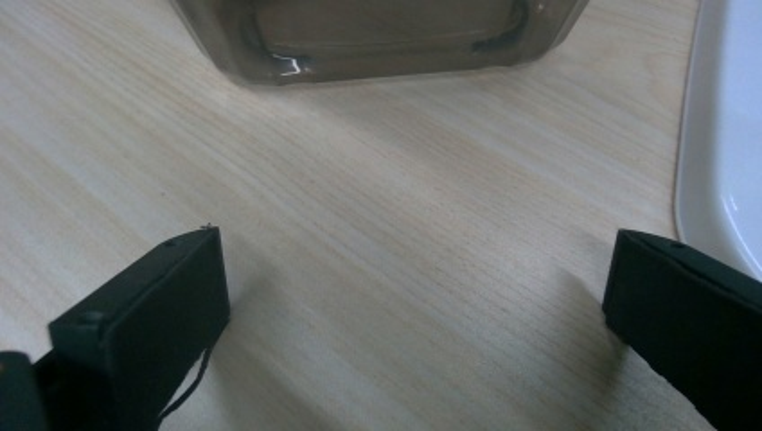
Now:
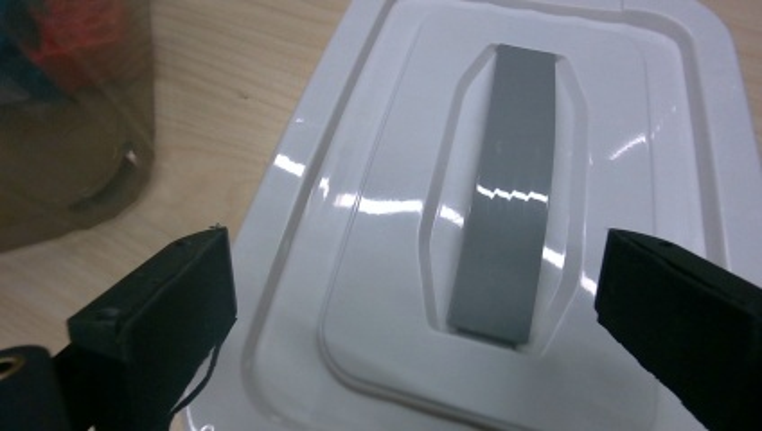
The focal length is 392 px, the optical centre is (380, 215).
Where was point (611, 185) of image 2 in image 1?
out of view
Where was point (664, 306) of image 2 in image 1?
on the gripper
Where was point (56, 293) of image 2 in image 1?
[479, 125]
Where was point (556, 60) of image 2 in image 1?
out of view
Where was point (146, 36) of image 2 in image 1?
out of view
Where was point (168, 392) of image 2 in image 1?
on the gripper
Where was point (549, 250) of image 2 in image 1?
out of view
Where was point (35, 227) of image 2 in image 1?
[437, 58]
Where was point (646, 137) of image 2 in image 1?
out of view
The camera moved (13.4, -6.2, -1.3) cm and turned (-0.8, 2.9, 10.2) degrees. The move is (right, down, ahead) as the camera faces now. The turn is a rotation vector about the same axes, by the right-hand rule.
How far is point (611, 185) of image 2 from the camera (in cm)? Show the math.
In image 1: out of view, so can't triangulate
Depth ≈ 14.2 cm
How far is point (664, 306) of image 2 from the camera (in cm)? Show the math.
In image 1: it moves with the camera, so can't triangulate
Depth ≈ 7.1 cm
